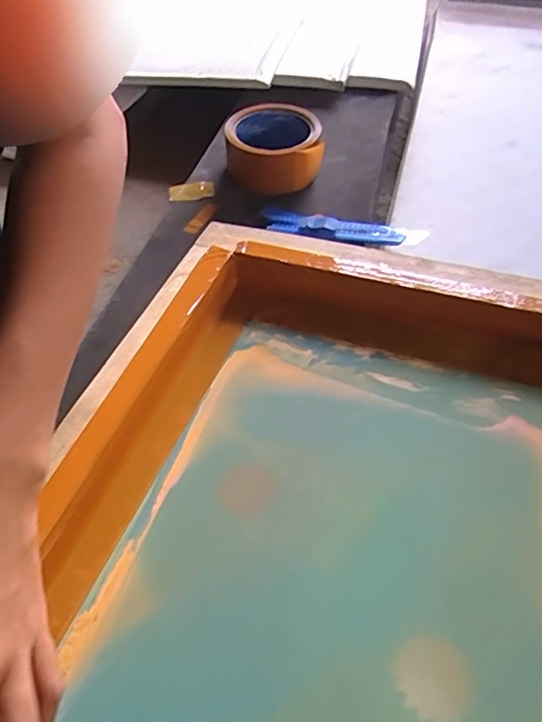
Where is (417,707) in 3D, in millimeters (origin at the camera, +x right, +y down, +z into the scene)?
(68, 161, 274)

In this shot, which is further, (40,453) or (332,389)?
(332,389)

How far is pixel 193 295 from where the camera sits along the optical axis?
42.6cm

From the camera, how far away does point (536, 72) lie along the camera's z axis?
0.719 metres

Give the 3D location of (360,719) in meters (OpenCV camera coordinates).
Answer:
(0.041, 0.166, 0.272)

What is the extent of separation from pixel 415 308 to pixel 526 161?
311 millimetres

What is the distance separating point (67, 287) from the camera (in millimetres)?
282

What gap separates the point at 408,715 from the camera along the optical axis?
0.893 feet

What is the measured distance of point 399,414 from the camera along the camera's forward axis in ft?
1.236

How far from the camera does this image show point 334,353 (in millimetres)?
414

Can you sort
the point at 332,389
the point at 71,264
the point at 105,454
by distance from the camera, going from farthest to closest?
1. the point at 332,389
2. the point at 105,454
3. the point at 71,264

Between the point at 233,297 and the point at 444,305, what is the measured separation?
0.172 metres

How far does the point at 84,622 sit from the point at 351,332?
0.280 meters

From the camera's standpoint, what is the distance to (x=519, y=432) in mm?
365

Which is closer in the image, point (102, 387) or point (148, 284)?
point (102, 387)

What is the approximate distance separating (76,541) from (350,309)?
0.257m

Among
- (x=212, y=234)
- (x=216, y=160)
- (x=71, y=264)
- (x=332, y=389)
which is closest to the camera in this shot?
(x=71, y=264)

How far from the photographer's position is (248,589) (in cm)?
31.1

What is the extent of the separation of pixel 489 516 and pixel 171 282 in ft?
0.870

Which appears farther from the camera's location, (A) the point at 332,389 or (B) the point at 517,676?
(A) the point at 332,389

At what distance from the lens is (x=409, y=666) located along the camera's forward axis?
28.5cm

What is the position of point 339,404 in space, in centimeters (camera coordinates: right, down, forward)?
(4.6, 2.9, 38.1)

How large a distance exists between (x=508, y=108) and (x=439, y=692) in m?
0.658
